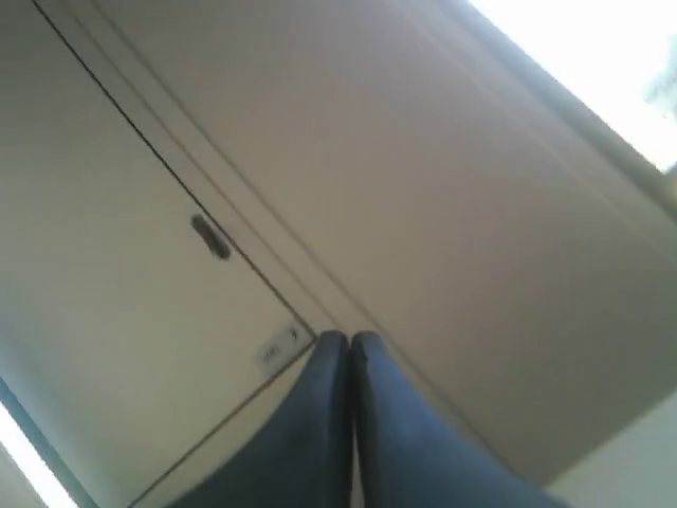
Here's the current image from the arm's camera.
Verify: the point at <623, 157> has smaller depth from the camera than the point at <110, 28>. Yep
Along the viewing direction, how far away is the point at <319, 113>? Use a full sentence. The distance from the camera to the point at <319, 113> is 33.2 inches.
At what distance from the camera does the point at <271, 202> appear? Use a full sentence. The point at <271, 202> is at a depth of 33.5 inches.
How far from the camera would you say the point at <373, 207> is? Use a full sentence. The point at <373, 207> has a depth from the camera of 32.2 inches.
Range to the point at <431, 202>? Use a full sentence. The picture puts the point at <431, 202> at a depth of 31.6 inches.
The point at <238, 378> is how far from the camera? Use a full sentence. The camera sees the point at <238, 378> at a depth of 32.7 inches.
